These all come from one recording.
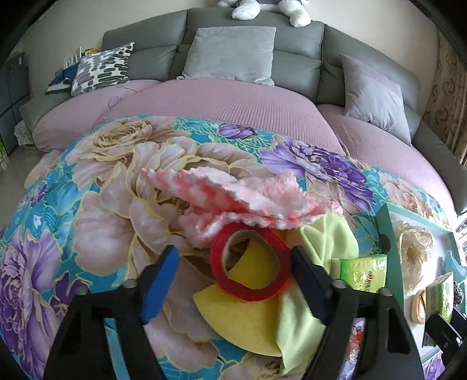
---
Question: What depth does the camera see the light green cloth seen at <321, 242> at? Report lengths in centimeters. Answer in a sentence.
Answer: From the lens, the light green cloth seen at <321, 242> is about 12.0 centimeters away.

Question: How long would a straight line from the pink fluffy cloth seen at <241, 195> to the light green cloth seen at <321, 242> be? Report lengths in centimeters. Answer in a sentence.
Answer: distance from the pink fluffy cloth seen at <241, 195> to the light green cloth seen at <321, 242> is roughly 6.9 centimeters

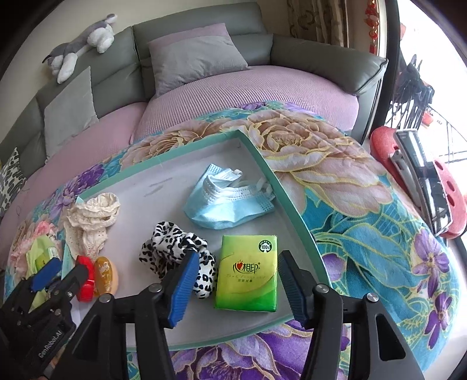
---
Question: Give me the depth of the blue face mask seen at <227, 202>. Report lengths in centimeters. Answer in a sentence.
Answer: The distance between the camera and the blue face mask seen at <227, 202> comes out to 17.1 centimeters.

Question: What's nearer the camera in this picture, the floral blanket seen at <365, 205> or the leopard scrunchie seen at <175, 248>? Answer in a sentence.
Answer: Checking the floral blanket seen at <365, 205> against the leopard scrunchie seen at <175, 248>, the one with less depth is the leopard scrunchie.

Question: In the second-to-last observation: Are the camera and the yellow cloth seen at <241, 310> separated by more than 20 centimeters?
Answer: no

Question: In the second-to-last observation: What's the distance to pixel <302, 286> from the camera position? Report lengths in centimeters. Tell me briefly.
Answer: Pixel <302, 286> has a depth from the camera of 8.9 centimeters.

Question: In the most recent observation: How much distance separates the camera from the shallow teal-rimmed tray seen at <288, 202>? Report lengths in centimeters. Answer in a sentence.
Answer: The camera sees the shallow teal-rimmed tray seen at <288, 202> at a depth of 16.2 centimeters.

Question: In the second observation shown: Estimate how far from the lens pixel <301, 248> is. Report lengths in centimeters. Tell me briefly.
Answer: In camera coordinates, pixel <301, 248> has a depth of 14.7 centimeters.

